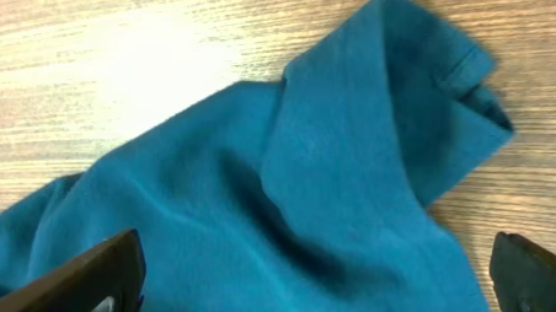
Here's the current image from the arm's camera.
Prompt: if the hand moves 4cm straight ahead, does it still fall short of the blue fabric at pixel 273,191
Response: Yes.

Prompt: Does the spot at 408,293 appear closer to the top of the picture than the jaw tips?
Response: No.

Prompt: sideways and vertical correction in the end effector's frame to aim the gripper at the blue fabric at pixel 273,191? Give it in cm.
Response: left by 2.6; down by 4.7

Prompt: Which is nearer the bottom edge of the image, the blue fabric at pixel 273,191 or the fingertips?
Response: The fingertips.

